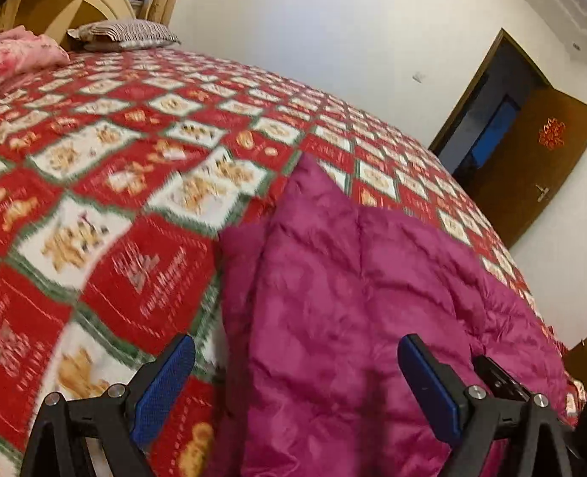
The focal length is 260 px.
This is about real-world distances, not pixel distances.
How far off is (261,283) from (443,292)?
13.1 centimetres

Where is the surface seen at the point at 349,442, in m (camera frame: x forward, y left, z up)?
(0.087, -0.024, -0.087)

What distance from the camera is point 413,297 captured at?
15.2 cm

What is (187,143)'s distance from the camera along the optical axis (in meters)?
0.283

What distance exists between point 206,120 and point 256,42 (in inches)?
66.82

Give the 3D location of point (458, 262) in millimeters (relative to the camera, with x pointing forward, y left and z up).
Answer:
(196, -143, -18)

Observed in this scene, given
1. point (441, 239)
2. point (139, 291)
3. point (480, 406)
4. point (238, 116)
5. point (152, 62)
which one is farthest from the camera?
point (152, 62)

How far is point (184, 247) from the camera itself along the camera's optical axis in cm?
16.9

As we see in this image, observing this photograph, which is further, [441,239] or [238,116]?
[238,116]

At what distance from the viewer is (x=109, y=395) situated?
0.186 feet

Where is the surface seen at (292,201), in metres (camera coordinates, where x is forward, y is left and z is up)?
(0.173, 0.001, 0.024)

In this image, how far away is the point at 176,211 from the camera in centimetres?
19.2

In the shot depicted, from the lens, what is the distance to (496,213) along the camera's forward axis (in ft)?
6.018

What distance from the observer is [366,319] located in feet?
0.439

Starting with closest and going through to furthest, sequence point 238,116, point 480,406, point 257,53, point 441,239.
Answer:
point 480,406 → point 441,239 → point 238,116 → point 257,53

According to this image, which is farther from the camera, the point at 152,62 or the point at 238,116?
the point at 152,62

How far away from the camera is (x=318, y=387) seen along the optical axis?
9.8cm

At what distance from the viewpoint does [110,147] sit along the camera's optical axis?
0.226 meters

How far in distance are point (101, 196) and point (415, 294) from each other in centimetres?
24.7

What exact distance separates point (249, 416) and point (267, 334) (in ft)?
0.118

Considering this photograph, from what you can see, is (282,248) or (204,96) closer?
(282,248)

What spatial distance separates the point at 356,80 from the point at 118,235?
2.016 m

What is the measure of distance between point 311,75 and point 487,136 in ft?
9.097
